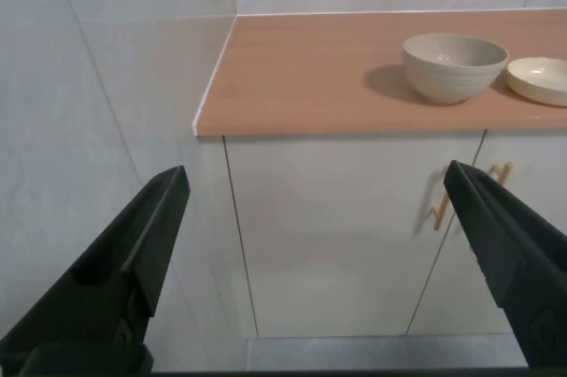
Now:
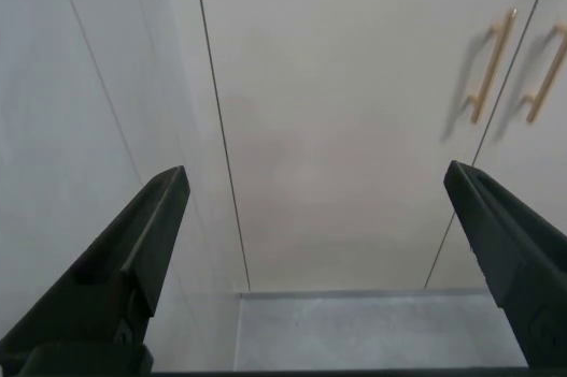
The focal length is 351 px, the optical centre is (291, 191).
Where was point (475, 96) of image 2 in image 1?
[436, 209]
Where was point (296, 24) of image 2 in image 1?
[295, 168]
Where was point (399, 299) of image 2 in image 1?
[386, 338]
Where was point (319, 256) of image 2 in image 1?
[315, 310]
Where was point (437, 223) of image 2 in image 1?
[414, 284]
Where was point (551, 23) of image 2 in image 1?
[490, 164]
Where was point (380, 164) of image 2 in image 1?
[363, 251]
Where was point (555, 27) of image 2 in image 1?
[493, 167]
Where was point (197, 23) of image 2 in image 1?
[221, 170]
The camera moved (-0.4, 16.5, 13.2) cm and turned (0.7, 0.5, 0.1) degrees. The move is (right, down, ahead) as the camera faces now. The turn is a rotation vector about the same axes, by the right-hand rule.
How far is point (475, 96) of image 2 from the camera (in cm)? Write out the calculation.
Match in image 1: (436, 209)
Lens distortion: small
With the camera's turn undone = (436, 209) rotated by (-0.7, -0.5, -0.1) degrees = (433, 213)
Shift in y = 213 - 96 = 117 px
Pixels from centre = 213 - 191 = 22 px
Depth = (focal length · move down - pixels from centre · move ahead) / shift = (351 · 16.5 - 22 · 13.2) / 117 = (5791.5 - 290.4) / 117 = 5501.1 / 117 = 47.0 cm
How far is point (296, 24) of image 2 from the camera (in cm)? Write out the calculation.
Match in image 1: (295, 168)
Lens distortion: small
With the camera's turn undone = (295, 168) rotated by (-0.7, -0.5, -0.1) degrees = (292, 172)
Shift in y = 172 - 24 = 148 px
Pixels from centre = 172 - 191 = -19 px
Depth = (focal length · move down - pixels from centre · move ahead) / shift = (351 · 16.5 - (-19) · 13.2) / 148 = (5791.5 - (-250.8)) / 148 = 6042.3 / 148 = 40.8 cm
